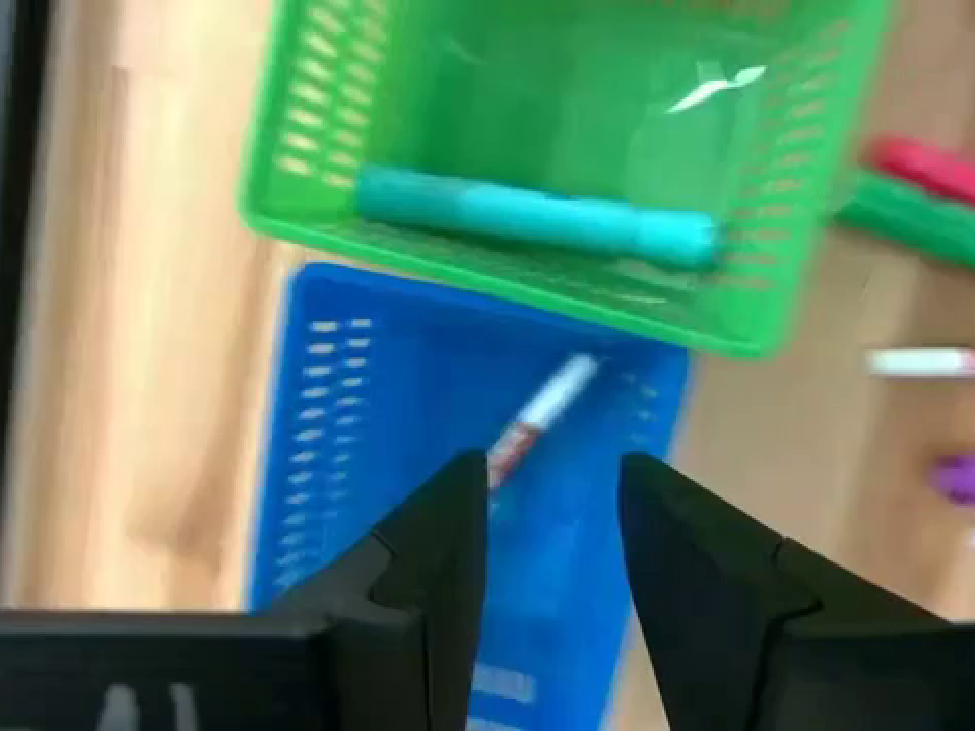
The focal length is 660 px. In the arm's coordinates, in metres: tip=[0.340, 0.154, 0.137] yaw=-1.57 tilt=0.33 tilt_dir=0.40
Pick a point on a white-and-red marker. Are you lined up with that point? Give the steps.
White-and-red marker: at (541, 417)
Where the gripper would land: (581, 410)
Gap right in the image ≈ -0.014 m
Gap up in the image ≈ -0.001 m
Image right, in the arm's axes = (cos(yaw), sin(yaw)) = (cos(-1.57), sin(-1.57)) = (0.001, -1.000)
Image up, in the arm's axes = (-sin(yaw), cos(yaw)) = (1.000, 0.001)
Move = gap right × image right + gap up × image up = -0.014 × (0.001, -1.000) + (-0.001) × (1.000, 0.001) = (-0.001, 0.014) m
Goal = tip + move = (0.340, 0.154) + (-0.001, 0.014) = (0.339, 0.168) m
Length of the move = √((-0.001)² + 0.014²) = 0.014 m
Lined up (within 0.02 m)? 0.014 < 0.02, so yes
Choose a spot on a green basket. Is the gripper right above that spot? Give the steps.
Green basket: at (287, 191)
Where the gripper would land: (581, 410)
Gap right in the image ≈ -0.085 m
Gap up in the image ≈ 0.069 m
Image right, in the arm's axes = (cos(yaw), sin(yaw)) = (cos(-1.57), sin(-1.57)) = (0.001, -1.000)
Image up, in the arm's axes = (-sin(yaw), cos(yaw)) = (1.000, 0.001)
Move = gap right × image right + gap up × image up = -0.085 × (0.001, -1.000) + 0.069 × (1.000, 0.001) = (0.069, 0.085) m
Goal = tip + move = (0.340, 0.154) + (0.069, 0.085) = (0.409, 0.239) m
Length of the move = √(0.069² + 0.085²) = 0.109 m
Lined up (within 0.02 m)? 0.109 ≥ 0.02, so no
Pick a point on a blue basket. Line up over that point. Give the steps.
Blue basket: at (338, 449)
Where the gripper would land: (581, 410)
Gap right in the image ≈ -0.084 m
Gap up in the image ≈ -0.012 m
Image right, in the arm's axes = (cos(yaw), sin(yaw)) = (cos(-1.57), sin(-1.57)) = (0.001, -1.000)
Image up, in the arm's axes = (-sin(yaw), cos(yaw)) = (1.000, 0.001)
Move = gap right × image right + gap up × image up = -0.084 × (0.001, -1.000) + (-0.012) × (1.000, 0.001) = (-0.012, 0.084) m
Goal = tip + move = (0.340, 0.154) + (-0.012, 0.084) = (0.328, 0.238) m
Length of the move = √((-0.012)² + 0.084²) = 0.085 m
Lined up to begin with (within 0.02 m)? 0.085 ≥ 0.02, so no
